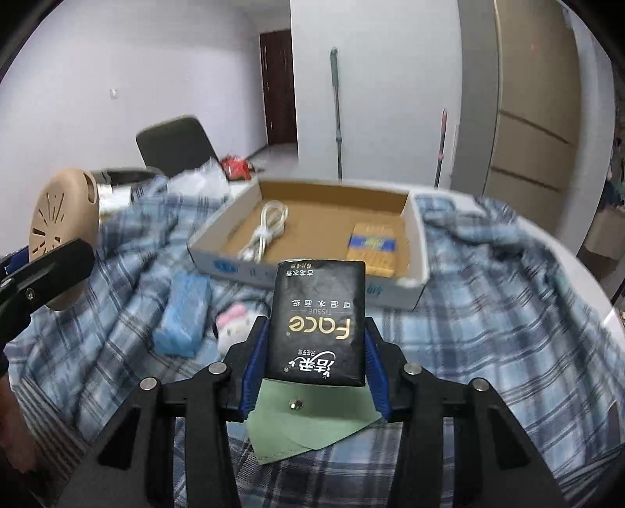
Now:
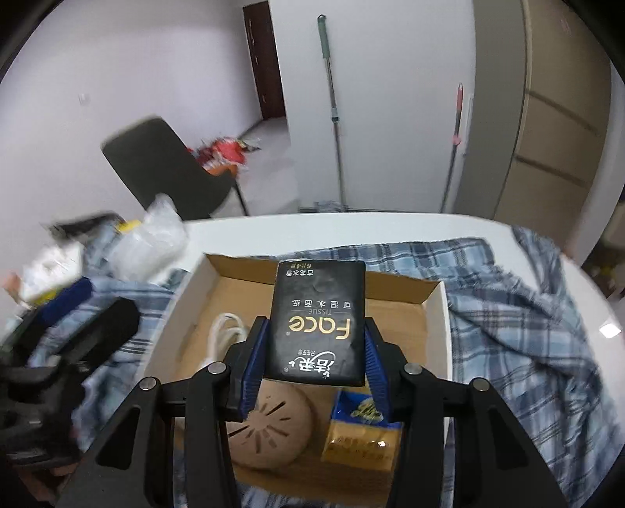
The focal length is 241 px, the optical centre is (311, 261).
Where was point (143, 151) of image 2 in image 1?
[176, 145]
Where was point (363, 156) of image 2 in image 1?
[362, 174]
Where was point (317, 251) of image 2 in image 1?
hidden
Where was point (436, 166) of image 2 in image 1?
[426, 185]
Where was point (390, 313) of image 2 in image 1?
[379, 217]
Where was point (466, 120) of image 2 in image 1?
[453, 143]
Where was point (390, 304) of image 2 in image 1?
[379, 213]
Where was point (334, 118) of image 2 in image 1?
[338, 139]
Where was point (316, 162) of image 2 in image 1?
[320, 178]
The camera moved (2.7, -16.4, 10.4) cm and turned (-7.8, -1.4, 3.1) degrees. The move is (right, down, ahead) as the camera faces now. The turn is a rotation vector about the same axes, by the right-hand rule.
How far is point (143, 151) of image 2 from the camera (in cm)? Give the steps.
Match in image 1: (176, 145)
Lens distortion: too large to triangulate
Depth ≈ 62.3 cm
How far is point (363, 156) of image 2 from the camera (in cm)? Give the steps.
Match in image 1: (362, 174)
Lens distortion: too large to triangulate
Depth ≈ 114.7 cm
